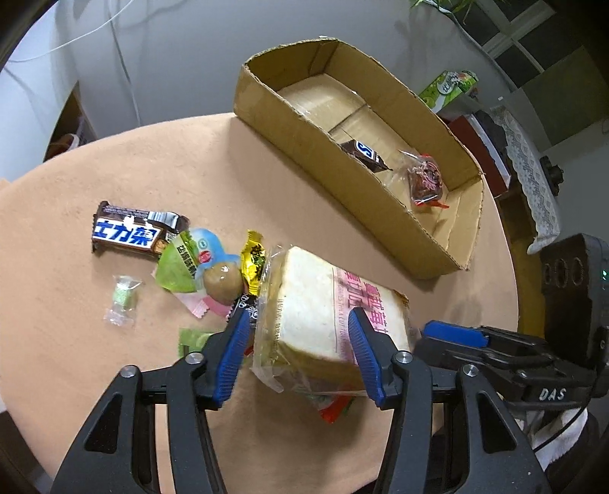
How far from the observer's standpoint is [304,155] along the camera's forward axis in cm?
18.2

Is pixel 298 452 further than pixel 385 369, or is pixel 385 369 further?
pixel 298 452

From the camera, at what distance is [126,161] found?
15.1 centimetres

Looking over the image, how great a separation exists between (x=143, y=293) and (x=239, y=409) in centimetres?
11.2

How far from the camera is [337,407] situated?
0.139 meters

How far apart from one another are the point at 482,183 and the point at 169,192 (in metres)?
0.335

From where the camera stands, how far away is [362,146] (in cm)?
15.9

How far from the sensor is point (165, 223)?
144 mm

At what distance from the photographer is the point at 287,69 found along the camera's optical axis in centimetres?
19.5

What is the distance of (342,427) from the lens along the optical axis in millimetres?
163

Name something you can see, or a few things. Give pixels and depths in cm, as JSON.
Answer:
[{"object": "green carton", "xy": [449, 87], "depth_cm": 54.0}, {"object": "yellow sweet", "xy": [253, 262], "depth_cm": 15.7}, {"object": "cardboard box", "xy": [267, 103], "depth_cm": 15.3}, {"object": "small green candy", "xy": [122, 300], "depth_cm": 12.8}, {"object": "green packet", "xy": [183, 262], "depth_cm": 13.8}, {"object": "brown chocolate bar", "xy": [133, 232], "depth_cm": 13.0}]

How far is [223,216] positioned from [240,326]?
99mm

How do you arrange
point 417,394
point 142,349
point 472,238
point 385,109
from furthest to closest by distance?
1. point 385,109
2. point 472,238
3. point 142,349
4. point 417,394

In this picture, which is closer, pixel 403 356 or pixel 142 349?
pixel 403 356

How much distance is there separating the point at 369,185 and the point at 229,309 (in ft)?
0.437

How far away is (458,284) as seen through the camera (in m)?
0.246

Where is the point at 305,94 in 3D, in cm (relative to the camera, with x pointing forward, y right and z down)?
(22.4, 0.6, -18.2)

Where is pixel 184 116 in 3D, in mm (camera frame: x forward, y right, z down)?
(559, -352, -413)
